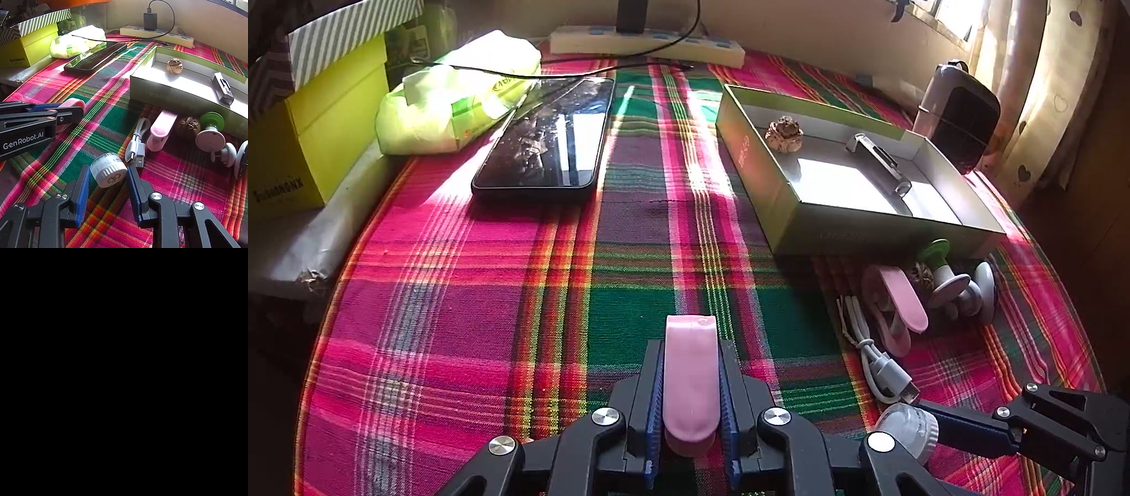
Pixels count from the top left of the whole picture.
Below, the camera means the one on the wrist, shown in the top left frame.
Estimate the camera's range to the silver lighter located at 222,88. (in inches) Somewhere near 6.6 in.
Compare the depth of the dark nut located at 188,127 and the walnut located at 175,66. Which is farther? The more distant is the walnut.
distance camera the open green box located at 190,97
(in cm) 14.0 cm, roughly.
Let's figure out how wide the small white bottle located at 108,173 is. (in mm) roughly 26 mm
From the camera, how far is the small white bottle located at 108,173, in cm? Depth: 10.5 cm.
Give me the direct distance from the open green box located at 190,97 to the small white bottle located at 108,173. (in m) It comes to 0.121 m.
